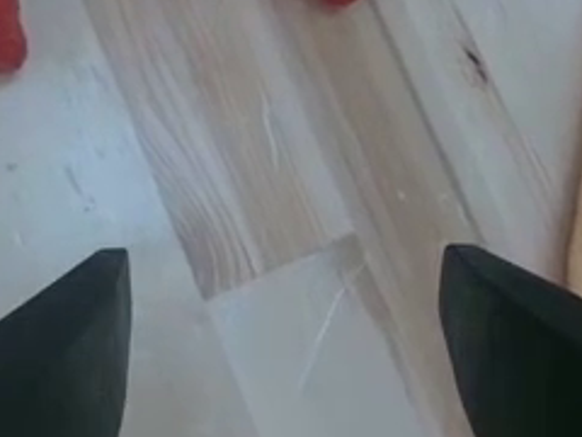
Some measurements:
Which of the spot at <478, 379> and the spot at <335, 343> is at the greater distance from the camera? spot at <335, 343>
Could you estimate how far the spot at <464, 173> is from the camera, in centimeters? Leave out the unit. 21.7
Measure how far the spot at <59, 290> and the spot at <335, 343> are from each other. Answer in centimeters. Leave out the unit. 11.1
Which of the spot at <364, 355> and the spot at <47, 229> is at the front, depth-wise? spot at <47, 229>
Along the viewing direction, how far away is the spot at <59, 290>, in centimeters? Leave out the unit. 8.9
